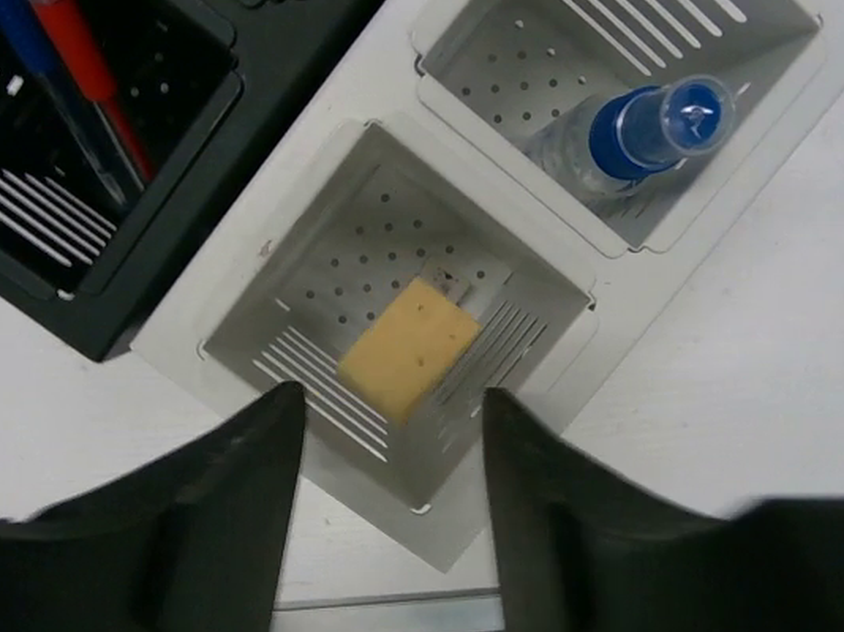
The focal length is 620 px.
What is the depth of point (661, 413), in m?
0.30
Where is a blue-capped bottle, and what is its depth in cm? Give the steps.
Position in the image: (612, 142)
Opposite edges: (615, 98), (655, 174)
Span in pixels = √((655 − 615)² + (174 − 98)²) = 86 px
Real span ≈ 2.2 cm
Depth = focal length × real span / span in pixels = 620 × 2.2 / 86 = 15.9 cm
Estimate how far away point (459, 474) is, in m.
0.17
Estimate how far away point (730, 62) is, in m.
0.19
